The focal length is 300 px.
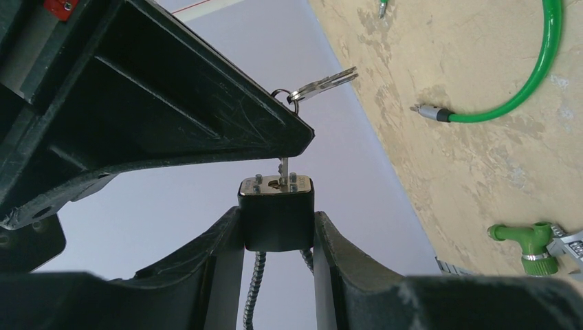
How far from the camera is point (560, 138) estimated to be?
339mm

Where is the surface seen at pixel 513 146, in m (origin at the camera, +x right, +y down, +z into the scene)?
(0.297, -0.029, 0.399)

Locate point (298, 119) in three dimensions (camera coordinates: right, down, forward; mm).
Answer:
(1, -19, 118)

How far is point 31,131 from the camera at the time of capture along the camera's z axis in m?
0.100

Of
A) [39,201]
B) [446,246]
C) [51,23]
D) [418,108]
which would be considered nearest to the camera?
[51,23]

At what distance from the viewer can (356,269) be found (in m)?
0.076

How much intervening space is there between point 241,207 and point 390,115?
23.21 inches

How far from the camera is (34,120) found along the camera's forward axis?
0.327 feet

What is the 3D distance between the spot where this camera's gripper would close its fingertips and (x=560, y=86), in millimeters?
355

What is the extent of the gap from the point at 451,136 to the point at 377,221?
0.346 meters

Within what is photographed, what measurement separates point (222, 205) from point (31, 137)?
0.641 m

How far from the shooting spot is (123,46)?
10.2 cm

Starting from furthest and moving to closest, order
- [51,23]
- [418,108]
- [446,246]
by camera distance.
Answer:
[446,246] > [418,108] > [51,23]

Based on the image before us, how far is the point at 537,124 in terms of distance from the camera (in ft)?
1.164

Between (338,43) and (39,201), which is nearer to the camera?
(39,201)

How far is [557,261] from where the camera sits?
42.0cm

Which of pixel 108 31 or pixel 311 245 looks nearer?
pixel 108 31

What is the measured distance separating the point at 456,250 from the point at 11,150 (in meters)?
0.745

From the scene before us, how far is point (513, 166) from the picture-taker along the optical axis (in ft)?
1.366

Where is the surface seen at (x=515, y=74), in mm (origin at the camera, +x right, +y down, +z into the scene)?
(265, -112, 353)

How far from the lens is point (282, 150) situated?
12.0cm

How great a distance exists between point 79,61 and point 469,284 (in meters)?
0.120

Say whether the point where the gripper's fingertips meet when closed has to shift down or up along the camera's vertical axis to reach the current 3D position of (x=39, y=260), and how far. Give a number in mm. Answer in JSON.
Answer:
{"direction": "down", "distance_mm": 24}

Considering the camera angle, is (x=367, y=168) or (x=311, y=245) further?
(x=367, y=168)

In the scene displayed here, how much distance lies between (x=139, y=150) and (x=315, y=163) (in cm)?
66.8

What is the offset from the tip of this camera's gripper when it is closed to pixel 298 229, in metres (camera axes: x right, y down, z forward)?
(0.009, 0.003, -0.017)

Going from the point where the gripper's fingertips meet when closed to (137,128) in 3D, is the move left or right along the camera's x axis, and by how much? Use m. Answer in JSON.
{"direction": "left", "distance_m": 0.054}
